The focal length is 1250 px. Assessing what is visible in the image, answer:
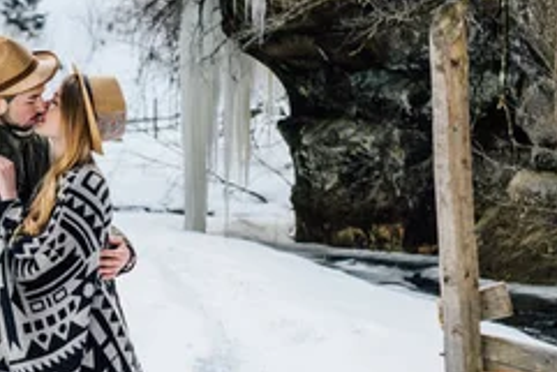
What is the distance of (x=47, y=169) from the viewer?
4.17 metres

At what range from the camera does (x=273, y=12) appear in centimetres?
1609

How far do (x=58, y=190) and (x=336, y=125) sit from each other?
14633 mm

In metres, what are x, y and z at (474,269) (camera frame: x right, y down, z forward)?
(0.59, 0.25, 3.82)

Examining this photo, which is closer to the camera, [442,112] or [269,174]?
[442,112]

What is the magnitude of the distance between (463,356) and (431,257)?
44.9 feet

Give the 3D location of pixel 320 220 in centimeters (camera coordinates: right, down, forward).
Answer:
(61, 52, 1869)

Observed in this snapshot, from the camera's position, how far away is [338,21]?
53.5 ft

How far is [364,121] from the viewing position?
59.2ft

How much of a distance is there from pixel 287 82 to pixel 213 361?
31.6 ft

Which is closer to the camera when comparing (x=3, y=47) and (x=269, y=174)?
(x=3, y=47)

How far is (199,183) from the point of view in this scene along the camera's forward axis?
1703 centimetres

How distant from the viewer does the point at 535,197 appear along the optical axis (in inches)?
596

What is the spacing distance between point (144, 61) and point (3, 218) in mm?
13766

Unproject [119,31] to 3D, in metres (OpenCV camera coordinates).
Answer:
(-3.85, -3.73, 30.11)

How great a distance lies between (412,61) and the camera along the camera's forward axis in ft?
56.4

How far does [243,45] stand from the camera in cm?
1654

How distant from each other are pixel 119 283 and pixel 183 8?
5.81m

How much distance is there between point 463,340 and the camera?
3.87 meters

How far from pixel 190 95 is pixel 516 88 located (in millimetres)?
4163
